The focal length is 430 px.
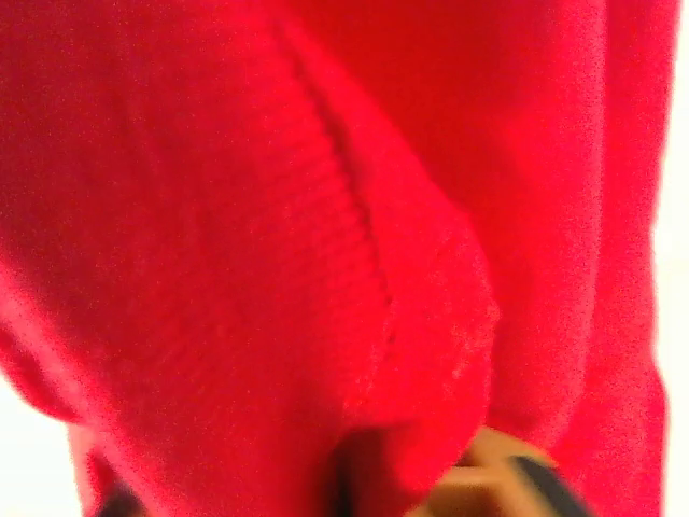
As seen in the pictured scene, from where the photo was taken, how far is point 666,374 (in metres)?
0.258

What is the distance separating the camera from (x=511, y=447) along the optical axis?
68mm

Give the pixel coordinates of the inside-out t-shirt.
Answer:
(324, 215)

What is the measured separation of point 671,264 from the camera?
0.280m

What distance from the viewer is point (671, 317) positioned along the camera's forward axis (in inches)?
10.56

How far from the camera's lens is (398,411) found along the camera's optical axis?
6.8 cm

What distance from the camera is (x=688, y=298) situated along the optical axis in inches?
10.57

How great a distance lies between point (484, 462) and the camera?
6.4cm

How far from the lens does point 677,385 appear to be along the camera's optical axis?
0.253 meters

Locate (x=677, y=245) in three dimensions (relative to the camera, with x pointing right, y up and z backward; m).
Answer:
(0.226, 0.007, -0.283)
